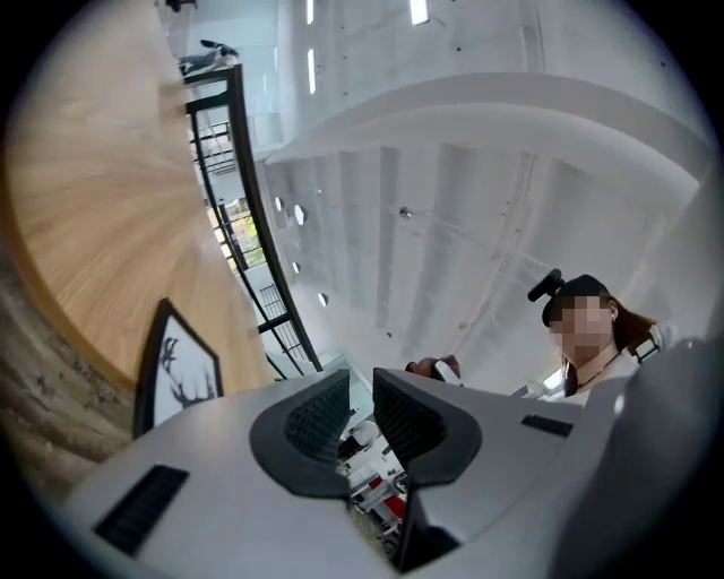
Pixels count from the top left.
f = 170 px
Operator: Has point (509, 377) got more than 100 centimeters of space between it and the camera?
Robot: yes
